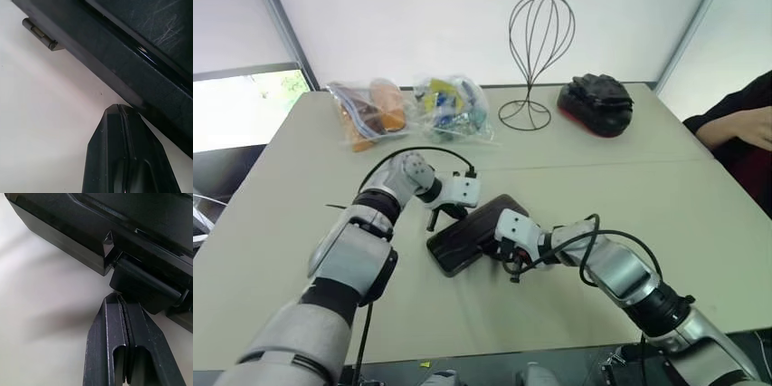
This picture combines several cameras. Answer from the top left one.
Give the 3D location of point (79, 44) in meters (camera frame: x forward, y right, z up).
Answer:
(0.072, -0.008, 0.024)

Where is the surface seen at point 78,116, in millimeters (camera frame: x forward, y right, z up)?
(102, -12, -13)

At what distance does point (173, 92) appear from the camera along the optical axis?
0.060m

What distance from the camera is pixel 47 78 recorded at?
107 millimetres

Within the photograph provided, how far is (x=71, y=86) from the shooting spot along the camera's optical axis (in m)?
0.103

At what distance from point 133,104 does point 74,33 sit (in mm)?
42

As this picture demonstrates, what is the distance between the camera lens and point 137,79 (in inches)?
2.51

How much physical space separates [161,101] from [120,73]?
0.067ft

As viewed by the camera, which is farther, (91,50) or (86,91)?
(86,91)

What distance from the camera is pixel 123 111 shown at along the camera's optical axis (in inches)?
3.10

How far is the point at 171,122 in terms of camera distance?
2.50 inches

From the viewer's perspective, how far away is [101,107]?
0.319 feet

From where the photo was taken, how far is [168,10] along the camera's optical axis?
0.057 meters

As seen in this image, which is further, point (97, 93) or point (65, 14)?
point (97, 93)

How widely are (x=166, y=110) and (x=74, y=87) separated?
60mm

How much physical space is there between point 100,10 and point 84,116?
0.061 m

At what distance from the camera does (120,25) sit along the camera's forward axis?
0.064 metres

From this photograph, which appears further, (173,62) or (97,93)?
(97,93)

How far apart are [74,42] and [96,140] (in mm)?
45

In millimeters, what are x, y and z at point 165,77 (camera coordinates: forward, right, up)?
(60, 27, 8)
